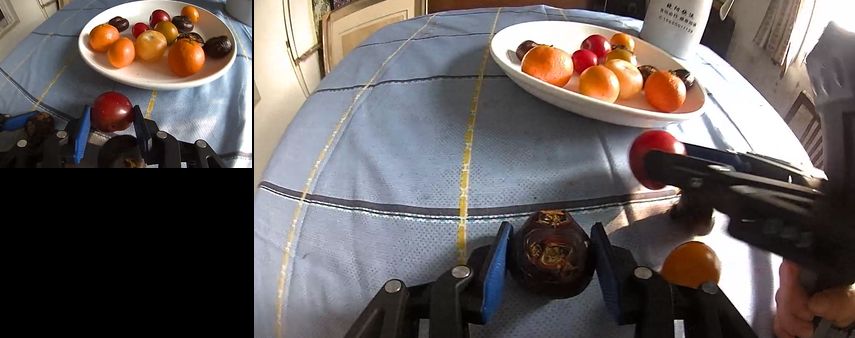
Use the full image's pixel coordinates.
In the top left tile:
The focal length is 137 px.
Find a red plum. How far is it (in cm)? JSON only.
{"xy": [111, 112], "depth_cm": 11.5}
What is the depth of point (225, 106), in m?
0.117
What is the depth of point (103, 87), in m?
0.182
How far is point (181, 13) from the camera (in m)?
0.223
